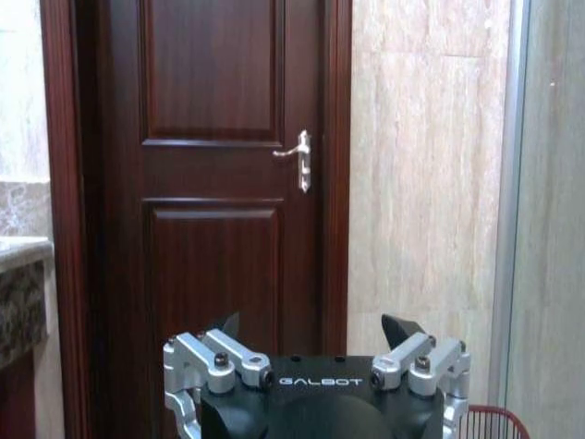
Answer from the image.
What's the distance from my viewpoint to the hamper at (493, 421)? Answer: Relative to the camera, the hamper at (493, 421) sits at a depth of 827 mm.
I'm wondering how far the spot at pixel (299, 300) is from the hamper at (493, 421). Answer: The distance separating the hamper at (493, 421) and the spot at pixel (299, 300) is roughly 606 mm.
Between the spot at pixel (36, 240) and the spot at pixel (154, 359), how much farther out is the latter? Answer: The front-to-back separation from the spot at pixel (36, 240) back to the spot at pixel (154, 359) is 179 mm.
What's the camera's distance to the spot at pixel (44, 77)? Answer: The depth of the spot at pixel (44, 77) is 771 mm.
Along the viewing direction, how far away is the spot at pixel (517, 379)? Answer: The spot at pixel (517, 379) has a depth from the camera of 850 mm.
